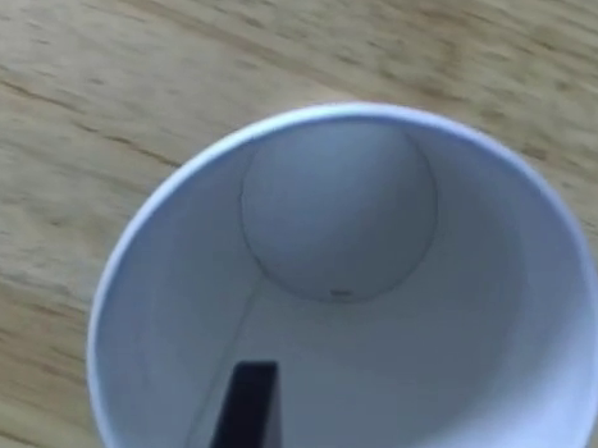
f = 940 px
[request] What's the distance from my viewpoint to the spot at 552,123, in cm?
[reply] 28.2 cm
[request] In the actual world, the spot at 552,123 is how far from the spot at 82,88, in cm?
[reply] 14.0 cm
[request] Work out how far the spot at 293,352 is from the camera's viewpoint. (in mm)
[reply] 261 mm
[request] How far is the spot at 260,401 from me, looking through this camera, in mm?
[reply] 139 mm
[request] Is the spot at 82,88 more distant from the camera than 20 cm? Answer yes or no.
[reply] Yes
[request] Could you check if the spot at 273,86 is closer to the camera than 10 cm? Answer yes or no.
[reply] No
